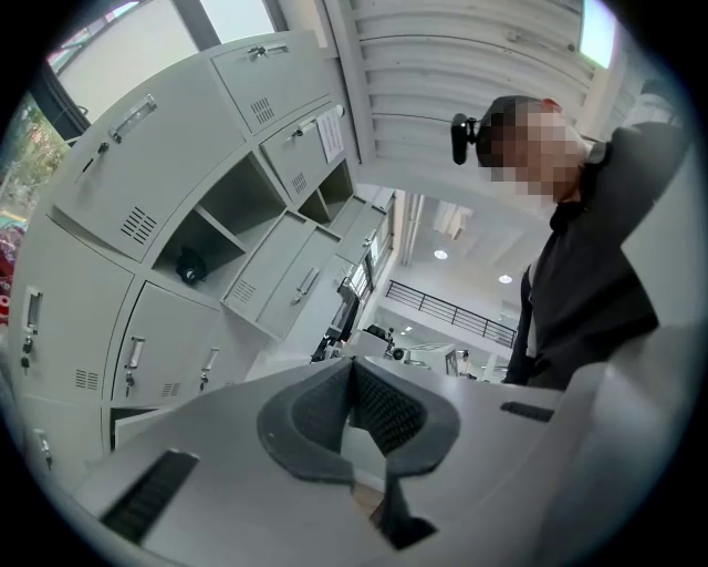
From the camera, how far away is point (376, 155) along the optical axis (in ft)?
5.535

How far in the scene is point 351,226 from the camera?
933mm

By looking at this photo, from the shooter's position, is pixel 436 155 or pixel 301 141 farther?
pixel 436 155

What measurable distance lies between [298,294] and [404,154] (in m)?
1.893

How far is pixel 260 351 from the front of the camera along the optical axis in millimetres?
729

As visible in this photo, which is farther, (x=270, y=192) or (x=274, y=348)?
(x=274, y=348)

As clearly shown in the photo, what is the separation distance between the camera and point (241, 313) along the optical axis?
48.8cm

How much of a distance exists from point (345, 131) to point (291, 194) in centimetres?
132.1

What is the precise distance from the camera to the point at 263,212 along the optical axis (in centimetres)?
63.8

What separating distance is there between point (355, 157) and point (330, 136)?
49.28 inches

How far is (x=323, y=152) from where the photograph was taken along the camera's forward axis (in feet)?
2.006

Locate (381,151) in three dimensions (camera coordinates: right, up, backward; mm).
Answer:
(324, 1490, -1610)

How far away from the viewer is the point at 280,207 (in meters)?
0.596

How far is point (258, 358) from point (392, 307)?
210.95 inches

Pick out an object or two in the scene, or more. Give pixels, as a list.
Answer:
- umbrella [189,268]

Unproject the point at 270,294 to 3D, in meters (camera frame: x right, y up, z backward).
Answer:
(-0.272, -0.042, -0.518)

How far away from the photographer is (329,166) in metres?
0.688

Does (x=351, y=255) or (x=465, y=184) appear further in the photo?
(x=465, y=184)
